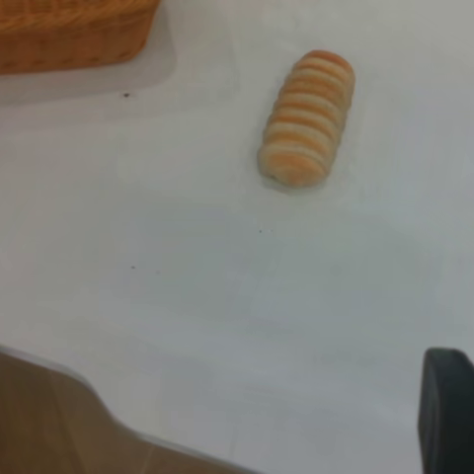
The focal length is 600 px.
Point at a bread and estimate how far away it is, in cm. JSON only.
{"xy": [306, 120], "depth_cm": 50.8}
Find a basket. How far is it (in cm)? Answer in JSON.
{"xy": [19, 35], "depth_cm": 47.0}
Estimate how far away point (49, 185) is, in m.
0.48
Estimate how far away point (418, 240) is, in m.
0.51
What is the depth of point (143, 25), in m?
0.51
